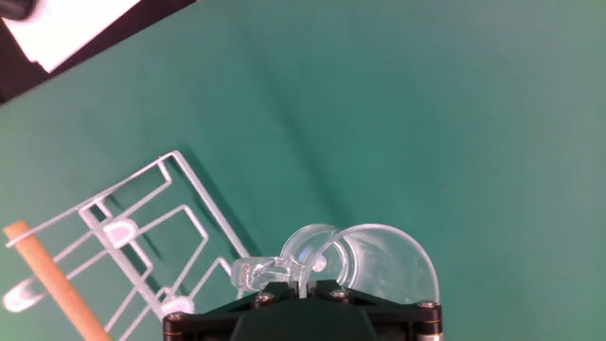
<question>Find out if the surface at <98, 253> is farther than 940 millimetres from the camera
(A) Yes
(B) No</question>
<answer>(B) No</answer>
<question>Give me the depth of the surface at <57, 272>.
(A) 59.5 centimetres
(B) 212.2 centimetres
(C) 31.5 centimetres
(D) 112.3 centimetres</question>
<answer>(C) 31.5 centimetres</answer>
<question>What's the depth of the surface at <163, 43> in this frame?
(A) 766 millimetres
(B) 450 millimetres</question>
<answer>(B) 450 millimetres</answer>
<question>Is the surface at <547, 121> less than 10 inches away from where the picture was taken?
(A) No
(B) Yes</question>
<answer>(A) No</answer>
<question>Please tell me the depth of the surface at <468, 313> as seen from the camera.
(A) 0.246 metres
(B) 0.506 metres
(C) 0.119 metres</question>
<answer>(B) 0.506 metres</answer>
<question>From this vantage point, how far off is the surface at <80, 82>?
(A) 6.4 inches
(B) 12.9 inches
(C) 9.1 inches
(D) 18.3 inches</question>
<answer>(D) 18.3 inches</answer>
